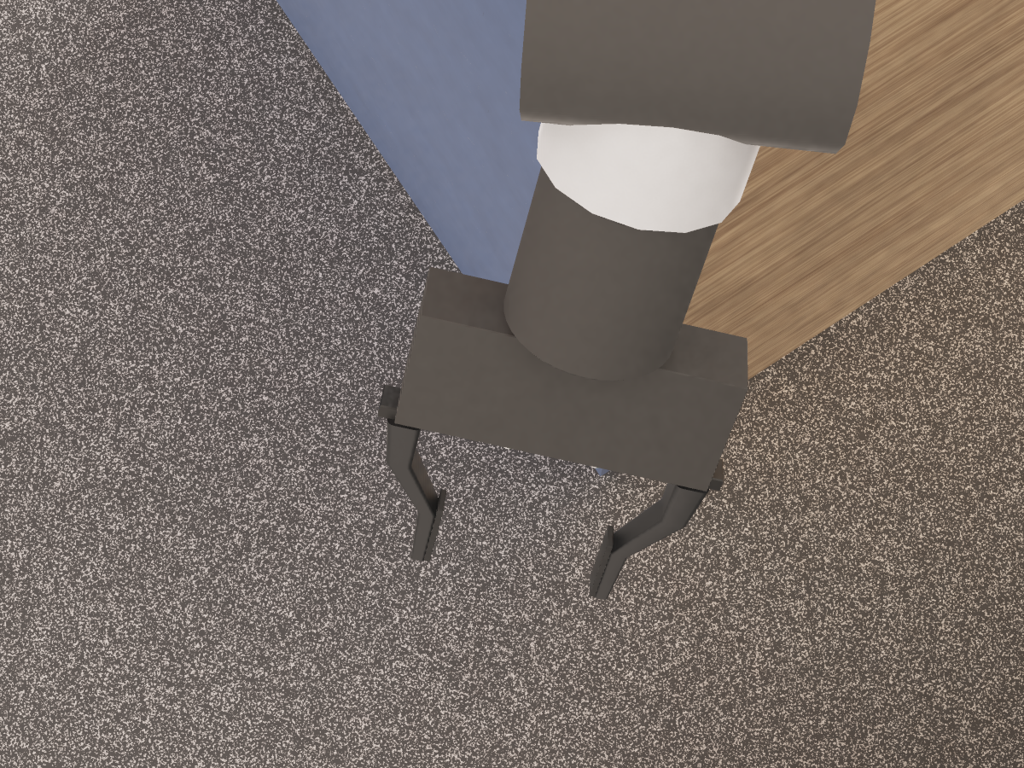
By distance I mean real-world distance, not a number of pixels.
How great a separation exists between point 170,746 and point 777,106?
59.24 inches

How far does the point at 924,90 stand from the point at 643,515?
2.102 feet

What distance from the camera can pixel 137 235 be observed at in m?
2.071

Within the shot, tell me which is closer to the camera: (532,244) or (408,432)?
(532,244)

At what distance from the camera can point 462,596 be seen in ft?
6.491

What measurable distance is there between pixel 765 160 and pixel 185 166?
40.56 inches

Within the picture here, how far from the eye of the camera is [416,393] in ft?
2.308

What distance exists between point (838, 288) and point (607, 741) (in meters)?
0.515

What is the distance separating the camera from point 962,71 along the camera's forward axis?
1.319 metres

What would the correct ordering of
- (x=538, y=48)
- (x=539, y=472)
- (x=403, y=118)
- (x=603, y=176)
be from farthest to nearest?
(x=539, y=472) → (x=403, y=118) → (x=603, y=176) → (x=538, y=48)

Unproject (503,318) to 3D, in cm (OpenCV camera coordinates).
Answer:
(-0.3, -2.4, 68.8)

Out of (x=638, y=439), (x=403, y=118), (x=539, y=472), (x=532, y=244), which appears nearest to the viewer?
(x=532, y=244)

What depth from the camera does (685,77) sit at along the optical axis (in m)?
0.571

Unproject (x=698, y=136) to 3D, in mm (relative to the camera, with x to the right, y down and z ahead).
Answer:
(59, -78, 599)

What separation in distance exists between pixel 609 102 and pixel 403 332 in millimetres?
1467

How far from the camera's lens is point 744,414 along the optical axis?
2.021 m

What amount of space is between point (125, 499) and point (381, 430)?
0.277 m

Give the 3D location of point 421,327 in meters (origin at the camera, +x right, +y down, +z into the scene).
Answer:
(-0.032, -0.020, 0.683)

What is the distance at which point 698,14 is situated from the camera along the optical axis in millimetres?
560

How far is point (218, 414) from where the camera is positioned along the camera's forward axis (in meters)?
2.025

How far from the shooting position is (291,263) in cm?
206.3
